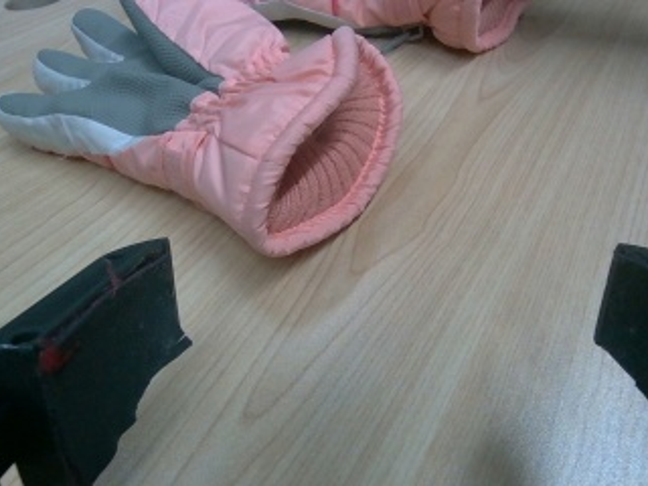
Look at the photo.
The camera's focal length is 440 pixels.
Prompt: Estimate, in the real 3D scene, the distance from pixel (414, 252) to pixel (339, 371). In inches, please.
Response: Straight line: 2.1 inches.

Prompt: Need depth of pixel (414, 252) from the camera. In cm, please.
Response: Close to 15.8 centimetres.

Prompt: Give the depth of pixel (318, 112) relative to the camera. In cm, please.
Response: Roughly 14.5 centimetres.

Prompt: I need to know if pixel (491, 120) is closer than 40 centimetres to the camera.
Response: Yes.

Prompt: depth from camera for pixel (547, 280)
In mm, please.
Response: Around 144 millimetres.

